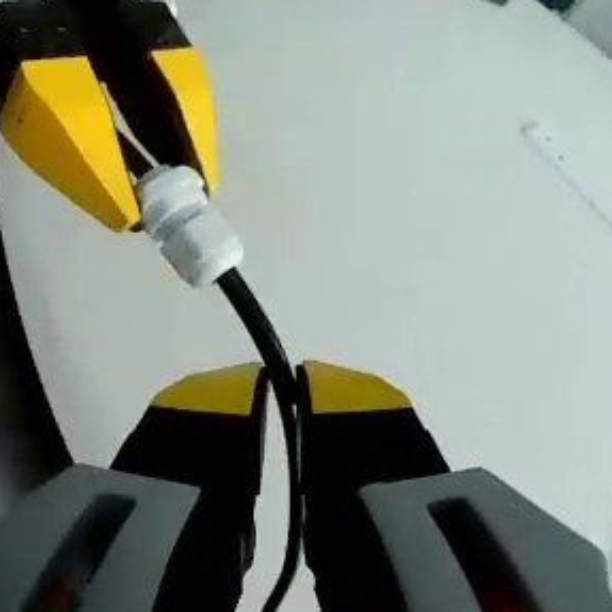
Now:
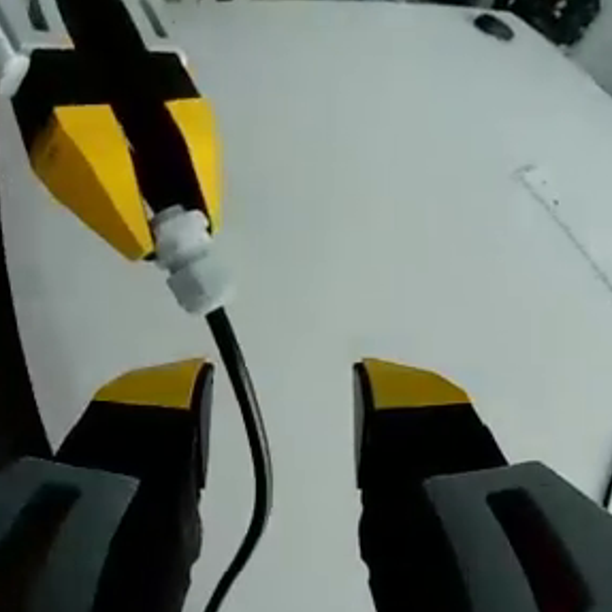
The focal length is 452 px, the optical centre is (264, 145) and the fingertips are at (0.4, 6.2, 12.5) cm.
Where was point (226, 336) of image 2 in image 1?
[245, 300]
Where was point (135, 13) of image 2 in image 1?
out of view
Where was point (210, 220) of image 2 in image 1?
[205, 179]
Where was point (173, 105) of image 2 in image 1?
[160, 55]
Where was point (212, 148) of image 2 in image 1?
[206, 100]
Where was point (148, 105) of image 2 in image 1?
[132, 58]
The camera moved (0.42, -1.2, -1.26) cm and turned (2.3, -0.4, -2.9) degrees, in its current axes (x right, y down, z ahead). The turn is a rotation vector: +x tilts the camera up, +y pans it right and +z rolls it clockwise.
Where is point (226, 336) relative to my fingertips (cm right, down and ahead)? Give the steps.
In image 1: (245, 300)
Lens distortion: too large to triangulate
Depth by eye ≈ 13.4 cm
Right of the camera ≈ -1.2 cm
Down from the camera ≈ 6.1 cm
From the fingertips = (right, down, depth) − fingertips = (-1.2, 6.1, 13.4) − (0.4, 6.2, 12.5) = (-1.6, -0.1, 0.9) cm
Is that point where the fingertips would close? maybe
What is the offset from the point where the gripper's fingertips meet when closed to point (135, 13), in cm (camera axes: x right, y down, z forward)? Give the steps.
In image 1: out of view, so can't triangulate
Depth by eye ≈ 16.3 cm
Right of the camera ≈ -4.9 cm
Down from the camera ≈ -5.0 cm
From the fingertips = (right, down, depth) − fingertips = (-4.9, -5.0, 16.3) − (0.4, 6.2, 12.5) = (-5.3, -11.2, 3.8) cm
Is that point where the fingertips would close? no
